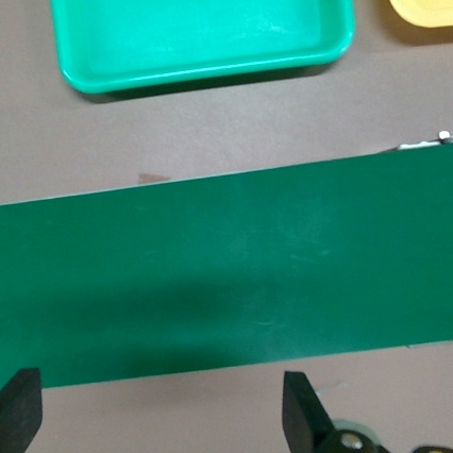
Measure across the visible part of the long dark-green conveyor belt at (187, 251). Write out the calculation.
True span ≈ 14.4 cm
Edges: (179, 182), (201, 368)
Span in pixels = √((201 - 179)² + (368 - 182)²) = 187 px
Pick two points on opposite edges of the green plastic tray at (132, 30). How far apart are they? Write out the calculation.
True span ≈ 25.2 cm
Edges: (55, 33), (352, 33)
Span in pixels = 352 - 55 = 297 px
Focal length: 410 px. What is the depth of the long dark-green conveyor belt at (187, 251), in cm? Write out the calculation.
Depth = focal length × true span / span in pixels = 410 × 14.4 / 187 = 31.6 cm
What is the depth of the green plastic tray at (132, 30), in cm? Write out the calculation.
Depth = focal length × true span / span in pixels = 410 × 25.2 / 297 = 34.8 cm
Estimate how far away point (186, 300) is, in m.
0.317
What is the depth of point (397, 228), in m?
0.308
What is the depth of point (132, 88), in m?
0.376
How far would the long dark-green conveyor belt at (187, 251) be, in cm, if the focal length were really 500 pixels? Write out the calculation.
Depth = focal length × true span / span in pixels = 500 × 14.4 / 187 = 38.5 cm
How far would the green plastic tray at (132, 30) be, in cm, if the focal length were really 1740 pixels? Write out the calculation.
Depth = focal length × true span / span in pixels = 1740 × 25.2 / 297 = 147.6 cm
